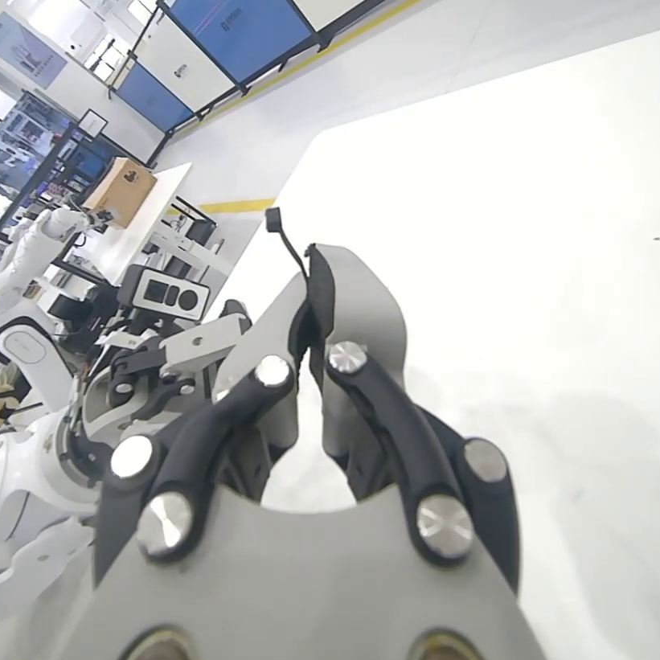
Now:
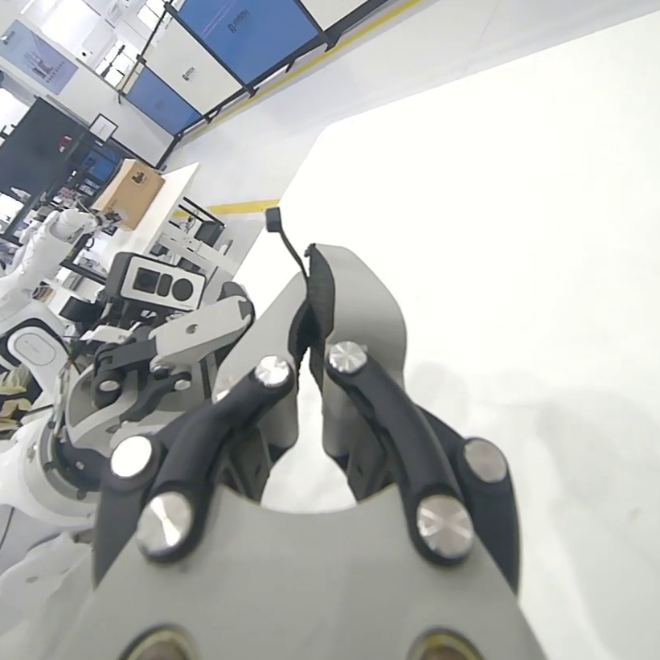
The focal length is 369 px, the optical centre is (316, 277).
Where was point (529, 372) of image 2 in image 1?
[505, 375]
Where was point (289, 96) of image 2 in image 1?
[282, 95]
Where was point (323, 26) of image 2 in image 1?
[316, 27]
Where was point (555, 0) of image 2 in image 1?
[542, 11]
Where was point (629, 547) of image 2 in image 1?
[585, 528]
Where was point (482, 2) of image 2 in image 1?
[472, 10]
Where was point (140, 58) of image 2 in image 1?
[131, 53]
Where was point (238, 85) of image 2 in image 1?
[230, 83]
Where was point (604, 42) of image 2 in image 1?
[579, 70]
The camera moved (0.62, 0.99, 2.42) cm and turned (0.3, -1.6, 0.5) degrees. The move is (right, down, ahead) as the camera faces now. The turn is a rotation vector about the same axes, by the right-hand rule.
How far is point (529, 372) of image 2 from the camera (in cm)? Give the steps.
Match in image 1: (505, 375)
Lens distortion: small
With the camera's turn undone = (505, 375) rotated by (-0.3, 1.6, -0.5) degrees = (519, 377)
Disparity in x = 519 - 529 = -10 px
Pixels from centre = 519 - 316 = 203 px
Depth = (focal length * move right - pixels from centre * move ahead) / disparity = (369 * 0.62 - 203 * 2.42) / (-10) = (228.78 - 491.26) / (-10) = -262.48 / (-10) = 26.2 cm
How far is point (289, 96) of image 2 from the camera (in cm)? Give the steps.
Match in image 1: (282, 95)
Lens distortion: small
With the camera's turn undone = (282, 95) rotated by (-0.3, 1.6, -0.5) degrees = (291, 98)
Disparity in x = 291 - 289 = 2 px, too small to triangulate
Depth by eye: about 281.2 cm
